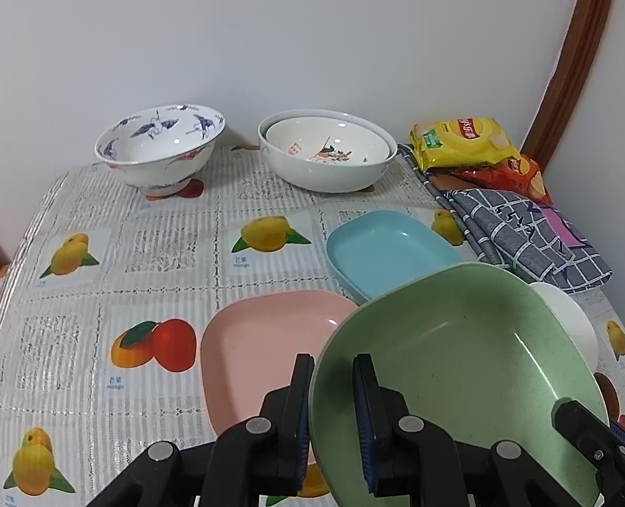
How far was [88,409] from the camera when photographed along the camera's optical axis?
19.5 cm

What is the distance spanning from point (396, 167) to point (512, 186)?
8.43 inches

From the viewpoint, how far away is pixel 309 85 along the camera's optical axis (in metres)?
0.472

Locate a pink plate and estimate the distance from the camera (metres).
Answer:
[259, 348], 0.257 metres

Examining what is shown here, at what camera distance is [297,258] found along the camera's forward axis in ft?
1.125

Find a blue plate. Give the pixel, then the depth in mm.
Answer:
(389,250), 361 mm

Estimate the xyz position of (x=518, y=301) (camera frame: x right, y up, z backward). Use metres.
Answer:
(0.107, -0.023, -0.140)

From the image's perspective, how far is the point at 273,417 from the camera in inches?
3.13

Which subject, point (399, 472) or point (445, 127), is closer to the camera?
point (399, 472)

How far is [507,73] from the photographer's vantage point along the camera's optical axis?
49.4cm

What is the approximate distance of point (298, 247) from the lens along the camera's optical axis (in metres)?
0.353

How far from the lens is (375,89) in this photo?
49.6cm

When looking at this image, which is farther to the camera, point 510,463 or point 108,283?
point 108,283

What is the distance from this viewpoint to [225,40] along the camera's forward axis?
0.389 meters

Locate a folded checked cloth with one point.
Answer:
(530, 234)

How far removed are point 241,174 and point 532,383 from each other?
43.0cm

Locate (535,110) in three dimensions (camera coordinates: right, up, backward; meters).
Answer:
(0.511, 0.354, -0.561)

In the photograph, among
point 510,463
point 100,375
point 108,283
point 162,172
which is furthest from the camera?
point 162,172

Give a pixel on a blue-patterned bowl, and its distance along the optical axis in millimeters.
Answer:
(160,146), 435 millimeters

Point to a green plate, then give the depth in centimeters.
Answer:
(457, 354), 14.1 centimeters

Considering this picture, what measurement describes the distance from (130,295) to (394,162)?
0.458 metres

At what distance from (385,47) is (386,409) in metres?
0.539
